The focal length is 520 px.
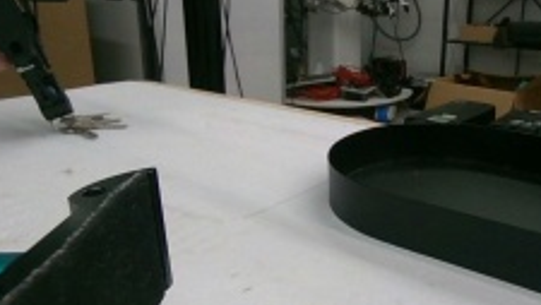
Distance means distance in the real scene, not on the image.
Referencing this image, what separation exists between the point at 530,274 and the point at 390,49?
341.0cm

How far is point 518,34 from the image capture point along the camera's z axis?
2.63 m

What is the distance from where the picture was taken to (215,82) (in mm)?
1581

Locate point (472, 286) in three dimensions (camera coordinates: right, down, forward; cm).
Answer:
(9.4, 6.3, 23.1)

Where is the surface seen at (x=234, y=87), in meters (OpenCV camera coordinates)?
(-0.164, -0.321, 2.673)

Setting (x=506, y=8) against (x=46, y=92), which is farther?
(x=506, y=8)

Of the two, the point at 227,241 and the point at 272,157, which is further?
the point at 272,157

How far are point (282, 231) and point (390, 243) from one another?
0.203 ft

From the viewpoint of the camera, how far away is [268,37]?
2746 millimetres

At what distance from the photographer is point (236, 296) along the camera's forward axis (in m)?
0.24

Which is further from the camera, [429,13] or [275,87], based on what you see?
[429,13]

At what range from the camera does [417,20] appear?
129.71 inches

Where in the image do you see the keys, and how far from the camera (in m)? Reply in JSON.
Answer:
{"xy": [92, 126], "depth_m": 0.532}

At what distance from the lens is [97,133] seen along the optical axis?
0.51 meters

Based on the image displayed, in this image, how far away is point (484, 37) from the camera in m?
2.78

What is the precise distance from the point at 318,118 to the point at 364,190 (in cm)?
26.4

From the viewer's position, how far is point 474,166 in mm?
373

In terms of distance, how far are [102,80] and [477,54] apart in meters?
2.05
